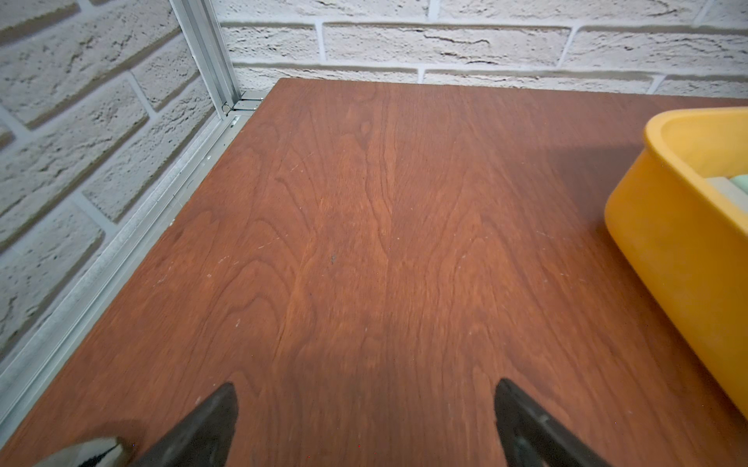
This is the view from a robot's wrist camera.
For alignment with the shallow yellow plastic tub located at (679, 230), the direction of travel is right.
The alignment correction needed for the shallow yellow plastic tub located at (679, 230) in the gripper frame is 0.174m right and 0.024m up.
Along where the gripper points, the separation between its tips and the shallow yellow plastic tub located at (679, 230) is 0.070m.
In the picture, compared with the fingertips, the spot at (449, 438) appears lower.
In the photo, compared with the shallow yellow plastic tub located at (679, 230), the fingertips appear lower.
